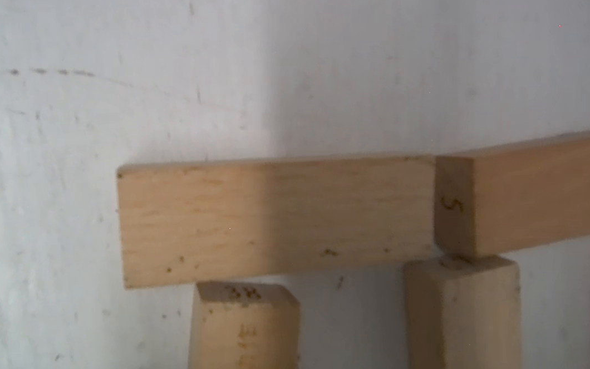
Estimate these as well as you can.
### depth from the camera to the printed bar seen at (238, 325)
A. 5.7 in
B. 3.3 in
B

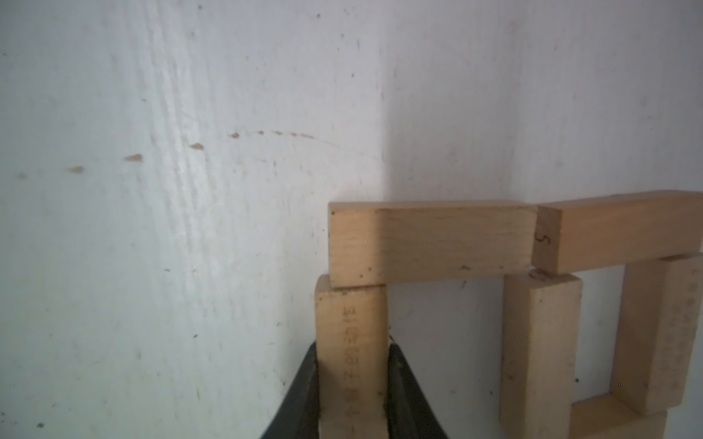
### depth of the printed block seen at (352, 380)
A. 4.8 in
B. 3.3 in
B

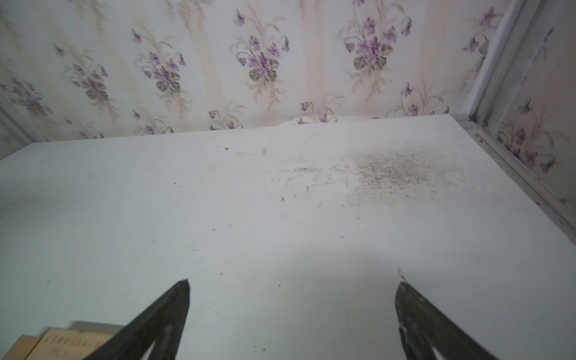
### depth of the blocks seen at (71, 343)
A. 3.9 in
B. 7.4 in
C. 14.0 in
B

